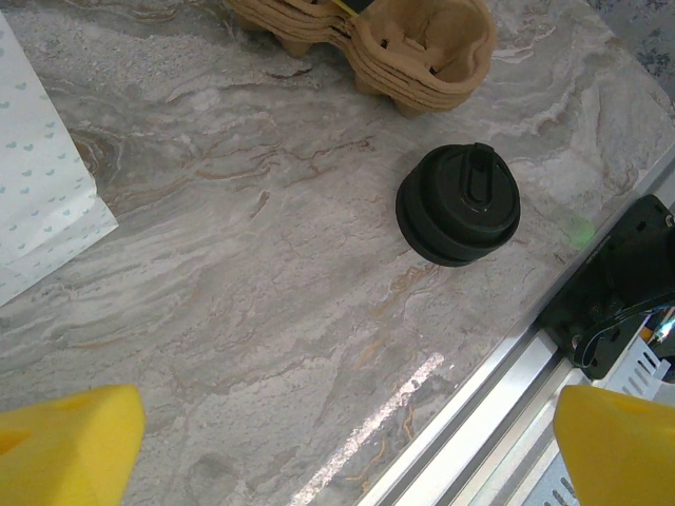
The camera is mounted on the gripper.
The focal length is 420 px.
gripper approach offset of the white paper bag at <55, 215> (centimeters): 12.5
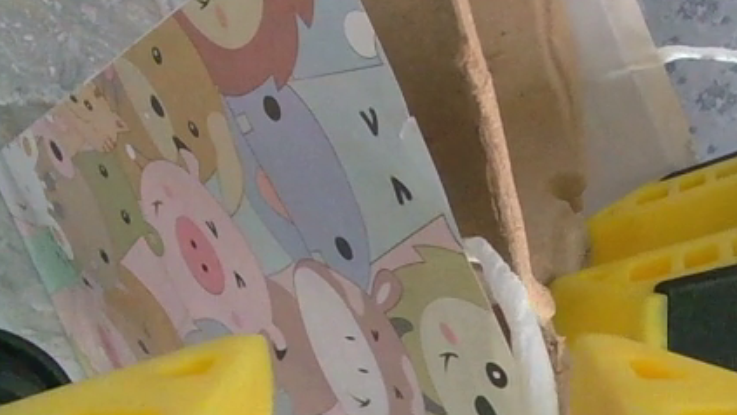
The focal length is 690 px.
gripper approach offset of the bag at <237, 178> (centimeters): 9.1
